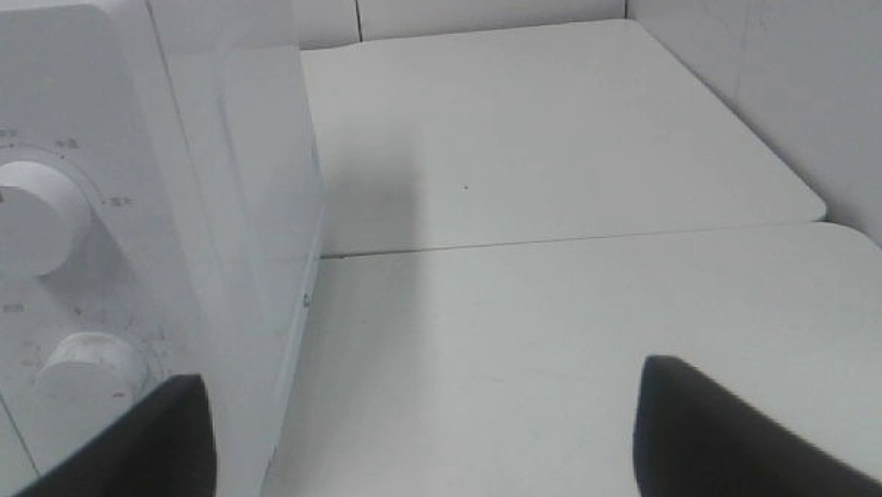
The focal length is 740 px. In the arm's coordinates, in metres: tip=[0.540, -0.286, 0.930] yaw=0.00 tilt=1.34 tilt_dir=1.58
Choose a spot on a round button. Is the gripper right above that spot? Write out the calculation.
Round button: pixel (27, 216)
Going straight down, the gripper lands: below the picture
Gap right in the picture ≈ -0.126 m
Gap up in the picture ≈ 0.127 m
Picture right, in the arm's axes = (cos(yaw), sin(yaw)) = (cos(0.00), sin(0.00)) = (1.000, 0.000)
Picture up, in the arm's axes = (-sin(yaw), cos(yaw)) = (0.000, 1.000)
Move = gap right × picture right + gap up × picture up = -0.126 × (1.000, 0.000) + 0.127 × (0.000, 1.000) = (-0.126, 0.127) m
Goal = tip + move = (0.540, -0.286) + (-0.126, 0.127) = (0.414, -0.159) m
Length of the move = √((-0.126)² + 0.127²) = 0.179 m
Lined up (within 0.02 m)? 0.179 ≥ 0.02, so no
